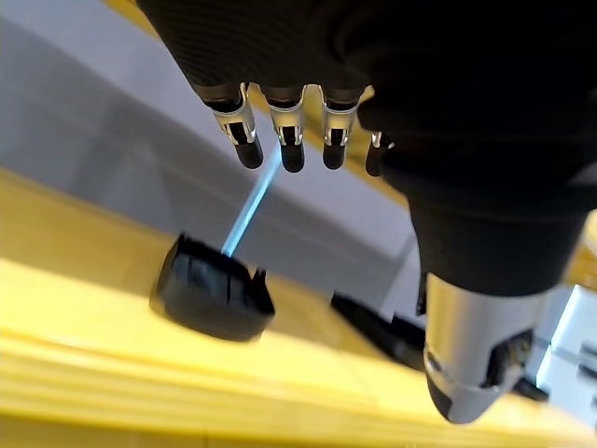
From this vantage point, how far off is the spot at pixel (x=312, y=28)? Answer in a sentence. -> Along the camera's viewing axis, the spot at pixel (x=312, y=28) is 6 cm out.
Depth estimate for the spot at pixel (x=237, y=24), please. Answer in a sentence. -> The spot at pixel (x=237, y=24) lies at roughly 7 cm from the camera.
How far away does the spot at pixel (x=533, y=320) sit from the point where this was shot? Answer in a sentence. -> In camera coordinates, the spot at pixel (x=533, y=320) has a depth of 6 cm.
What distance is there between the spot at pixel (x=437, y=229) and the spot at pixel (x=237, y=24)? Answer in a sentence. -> The vector from the spot at pixel (x=437, y=229) to the spot at pixel (x=237, y=24) has a length of 6 cm.
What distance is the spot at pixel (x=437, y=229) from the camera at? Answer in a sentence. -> Looking through the camera, the spot at pixel (x=437, y=229) is about 6 cm away.
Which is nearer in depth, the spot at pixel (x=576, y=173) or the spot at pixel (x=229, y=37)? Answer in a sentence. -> In the depth comparison of the spot at pixel (x=576, y=173) and the spot at pixel (x=229, y=37), the closer one is the spot at pixel (x=576, y=173).
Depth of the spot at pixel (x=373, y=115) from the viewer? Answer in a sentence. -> The scene depth at the spot at pixel (x=373, y=115) is 6 cm.
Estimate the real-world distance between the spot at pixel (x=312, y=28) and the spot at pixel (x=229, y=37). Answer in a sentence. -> The vector from the spot at pixel (x=312, y=28) to the spot at pixel (x=229, y=37) has a length of 2 cm.
